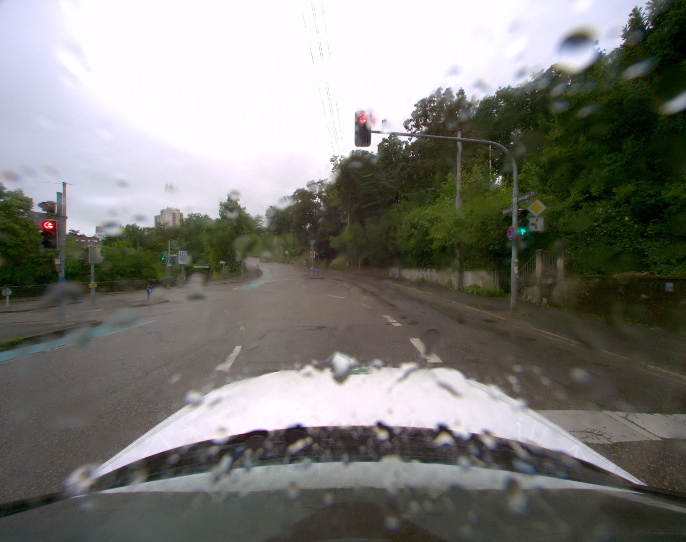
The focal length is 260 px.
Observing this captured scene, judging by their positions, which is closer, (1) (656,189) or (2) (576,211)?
(1) (656,189)

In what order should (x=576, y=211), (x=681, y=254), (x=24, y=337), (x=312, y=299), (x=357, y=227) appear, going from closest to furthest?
(x=681, y=254)
(x=24, y=337)
(x=576, y=211)
(x=312, y=299)
(x=357, y=227)

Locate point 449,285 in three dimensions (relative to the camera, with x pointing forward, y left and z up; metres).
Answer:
(16.15, -6.40, -0.98)

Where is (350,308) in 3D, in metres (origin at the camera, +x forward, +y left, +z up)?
(9.67, -0.09, -1.44)

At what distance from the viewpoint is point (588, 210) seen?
7.99 m

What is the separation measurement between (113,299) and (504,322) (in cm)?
2168

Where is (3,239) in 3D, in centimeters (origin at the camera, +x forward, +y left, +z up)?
(1956, 2626, 222)

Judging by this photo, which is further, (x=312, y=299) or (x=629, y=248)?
(x=312, y=299)

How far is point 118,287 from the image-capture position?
893 inches

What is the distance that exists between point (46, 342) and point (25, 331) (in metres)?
1.50

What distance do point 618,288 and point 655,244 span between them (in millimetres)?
1275

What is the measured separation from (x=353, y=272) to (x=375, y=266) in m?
3.77

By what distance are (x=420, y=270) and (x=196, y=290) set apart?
59.4ft

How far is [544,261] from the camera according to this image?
30.5ft

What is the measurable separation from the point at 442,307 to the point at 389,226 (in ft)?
52.1

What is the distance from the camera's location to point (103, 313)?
1079 centimetres

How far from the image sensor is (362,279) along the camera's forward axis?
90.1 feet

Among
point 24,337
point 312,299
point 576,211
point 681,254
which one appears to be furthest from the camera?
point 312,299

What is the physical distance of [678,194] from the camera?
557 centimetres

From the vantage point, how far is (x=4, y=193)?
20.9 metres

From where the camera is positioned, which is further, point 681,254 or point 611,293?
point 611,293

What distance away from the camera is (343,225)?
178 ft

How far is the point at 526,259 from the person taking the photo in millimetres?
11844
